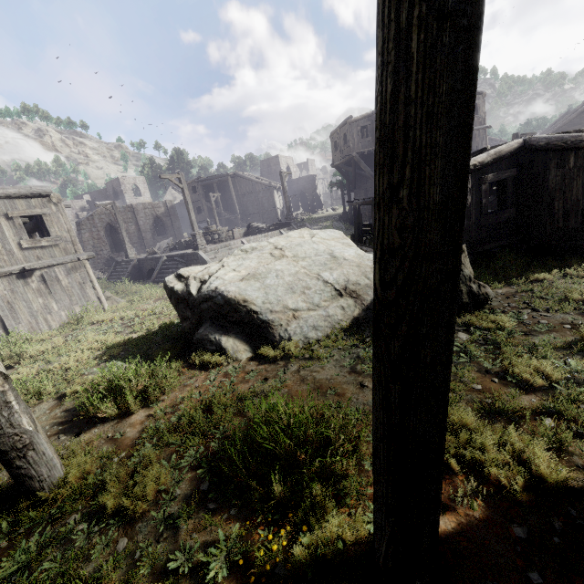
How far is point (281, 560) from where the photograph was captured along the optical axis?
8.36ft

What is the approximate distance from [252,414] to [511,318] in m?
5.35

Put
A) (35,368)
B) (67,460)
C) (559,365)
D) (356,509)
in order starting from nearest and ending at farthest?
(356,509)
(67,460)
(559,365)
(35,368)

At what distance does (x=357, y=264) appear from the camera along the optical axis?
7855 mm

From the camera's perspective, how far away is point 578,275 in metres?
7.38

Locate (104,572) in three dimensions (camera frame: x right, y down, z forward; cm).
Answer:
(-163, 244, 254)

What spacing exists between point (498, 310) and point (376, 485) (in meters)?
5.83

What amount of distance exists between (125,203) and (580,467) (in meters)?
73.6

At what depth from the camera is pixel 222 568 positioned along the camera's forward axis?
250cm

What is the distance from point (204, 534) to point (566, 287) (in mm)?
8596

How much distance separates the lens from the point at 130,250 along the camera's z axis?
24781 mm

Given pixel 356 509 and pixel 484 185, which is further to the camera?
pixel 484 185

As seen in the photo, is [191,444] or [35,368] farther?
[35,368]

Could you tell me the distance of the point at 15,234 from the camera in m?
11.3

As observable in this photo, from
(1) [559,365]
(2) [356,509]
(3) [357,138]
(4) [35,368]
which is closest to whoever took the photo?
(2) [356,509]

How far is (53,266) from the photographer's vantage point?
12.2 m

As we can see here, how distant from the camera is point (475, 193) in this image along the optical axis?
9227 millimetres

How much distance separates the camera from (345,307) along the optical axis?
7113mm

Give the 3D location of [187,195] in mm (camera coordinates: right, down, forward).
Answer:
(-6452, -5945, 18031)

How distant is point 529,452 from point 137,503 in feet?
13.9

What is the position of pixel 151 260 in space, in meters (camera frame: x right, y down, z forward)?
(-10.27, -2.29, 21.28)

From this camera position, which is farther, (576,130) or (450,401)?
(576,130)

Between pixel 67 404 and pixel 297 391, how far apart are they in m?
4.70
